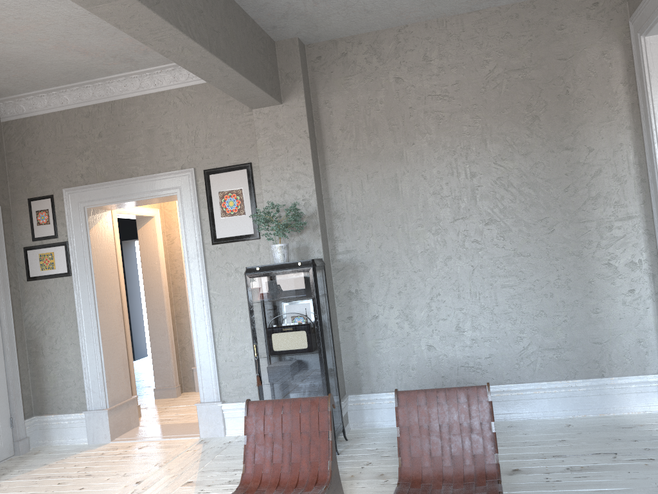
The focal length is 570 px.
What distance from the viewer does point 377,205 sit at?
4780 millimetres

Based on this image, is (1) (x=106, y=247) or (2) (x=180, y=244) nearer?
(1) (x=106, y=247)

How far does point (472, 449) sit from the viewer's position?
2.86m

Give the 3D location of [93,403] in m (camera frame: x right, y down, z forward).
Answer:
(-2.44, 1.46, 5.33)

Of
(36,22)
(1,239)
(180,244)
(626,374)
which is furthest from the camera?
(180,244)

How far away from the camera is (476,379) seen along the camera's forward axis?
15.2 ft

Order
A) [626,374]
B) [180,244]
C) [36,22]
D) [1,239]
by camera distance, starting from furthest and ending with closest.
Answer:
[180,244] → [1,239] → [626,374] → [36,22]

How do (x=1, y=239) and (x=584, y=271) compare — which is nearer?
(x=584, y=271)

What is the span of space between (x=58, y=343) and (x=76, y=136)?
1.96 m

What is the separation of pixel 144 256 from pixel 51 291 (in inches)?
62.2

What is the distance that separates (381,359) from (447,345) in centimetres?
57

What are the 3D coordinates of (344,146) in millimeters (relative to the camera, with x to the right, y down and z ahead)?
(-80, -848, 4831)

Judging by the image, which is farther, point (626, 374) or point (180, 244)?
point (180, 244)

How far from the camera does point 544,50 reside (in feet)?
14.7

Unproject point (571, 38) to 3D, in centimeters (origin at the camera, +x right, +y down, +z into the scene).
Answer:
(170, -163, 445)

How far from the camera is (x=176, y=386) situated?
6874mm

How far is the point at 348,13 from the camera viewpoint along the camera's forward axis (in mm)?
4371

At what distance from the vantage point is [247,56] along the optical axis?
4.06m

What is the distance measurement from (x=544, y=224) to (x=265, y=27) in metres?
2.68

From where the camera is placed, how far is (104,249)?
5.54 m

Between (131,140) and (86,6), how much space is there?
8.77ft

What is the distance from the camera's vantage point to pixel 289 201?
473cm

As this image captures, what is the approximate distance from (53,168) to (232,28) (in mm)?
2678
